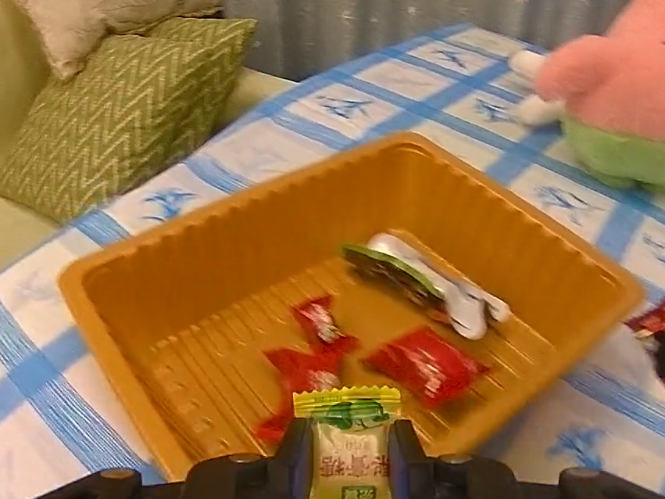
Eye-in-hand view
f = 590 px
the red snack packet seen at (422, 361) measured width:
0.034 m
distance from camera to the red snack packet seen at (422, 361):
0.316 m
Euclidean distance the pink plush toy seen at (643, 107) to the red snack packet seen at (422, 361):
0.302 m
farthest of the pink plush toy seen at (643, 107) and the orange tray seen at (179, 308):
the pink plush toy
